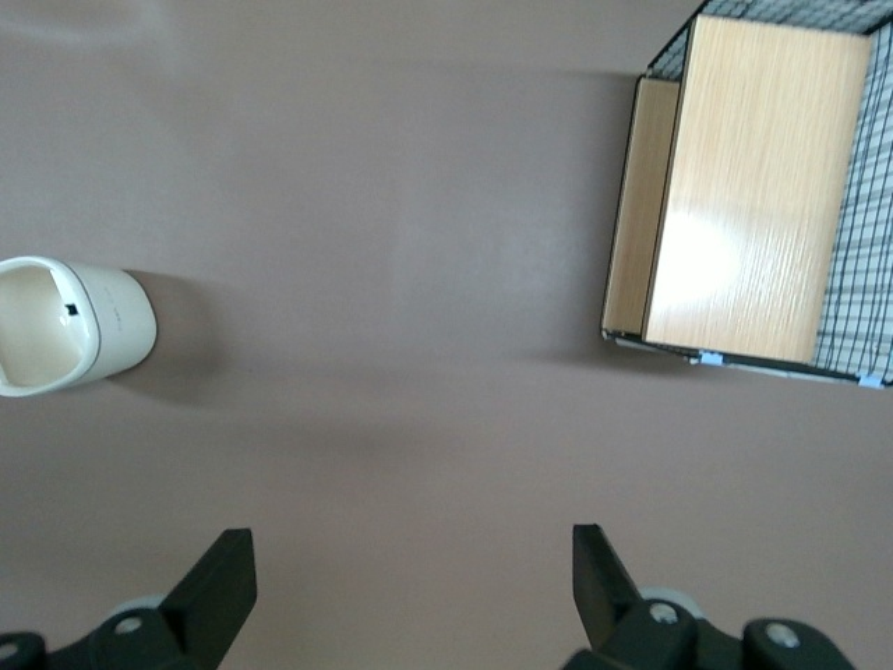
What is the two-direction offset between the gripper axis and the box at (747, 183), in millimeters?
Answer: right: 264, up: 145
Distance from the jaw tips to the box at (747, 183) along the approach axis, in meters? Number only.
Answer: 0.332
